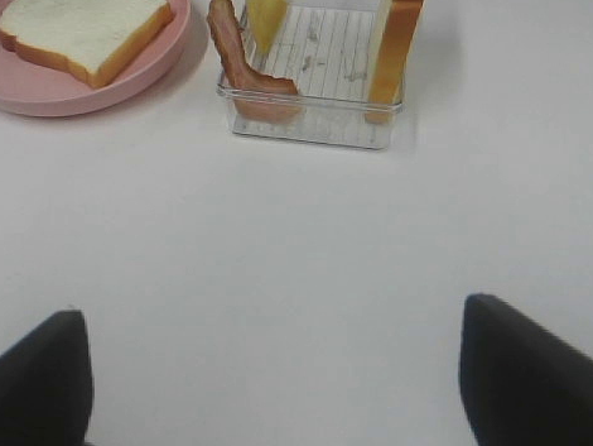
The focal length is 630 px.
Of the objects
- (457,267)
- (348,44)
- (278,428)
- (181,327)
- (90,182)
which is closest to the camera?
(278,428)

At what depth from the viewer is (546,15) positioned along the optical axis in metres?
0.565

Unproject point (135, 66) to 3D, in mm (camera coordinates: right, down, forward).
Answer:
(-135, -131, 517)

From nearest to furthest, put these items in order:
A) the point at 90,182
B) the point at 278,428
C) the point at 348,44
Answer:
the point at 278,428, the point at 90,182, the point at 348,44

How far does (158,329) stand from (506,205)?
0.246 meters

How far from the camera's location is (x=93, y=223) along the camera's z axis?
1.407 ft

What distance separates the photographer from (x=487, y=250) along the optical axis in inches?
16.46

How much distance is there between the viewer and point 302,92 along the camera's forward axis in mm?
506

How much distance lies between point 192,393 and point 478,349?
0.272 metres

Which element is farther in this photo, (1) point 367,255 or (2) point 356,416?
(1) point 367,255

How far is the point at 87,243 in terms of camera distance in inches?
16.47

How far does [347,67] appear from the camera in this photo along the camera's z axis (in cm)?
52.4

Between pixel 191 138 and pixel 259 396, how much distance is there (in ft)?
0.679

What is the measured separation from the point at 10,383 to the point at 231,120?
1.296ft

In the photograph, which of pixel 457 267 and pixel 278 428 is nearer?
pixel 278 428

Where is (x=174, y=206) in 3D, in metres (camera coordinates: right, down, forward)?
(-0.085, -0.011, 0.437)

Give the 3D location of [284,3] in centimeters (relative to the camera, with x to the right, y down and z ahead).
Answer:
(-1.1, -20.1, 56.7)

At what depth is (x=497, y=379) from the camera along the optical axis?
10.8 cm

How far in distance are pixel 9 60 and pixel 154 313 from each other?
0.920 ft

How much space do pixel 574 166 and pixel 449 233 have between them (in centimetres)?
11.3

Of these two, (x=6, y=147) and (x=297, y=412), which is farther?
(x=6, y=147)

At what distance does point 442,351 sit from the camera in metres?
0.377

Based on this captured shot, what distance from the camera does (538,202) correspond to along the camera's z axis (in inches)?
17.39
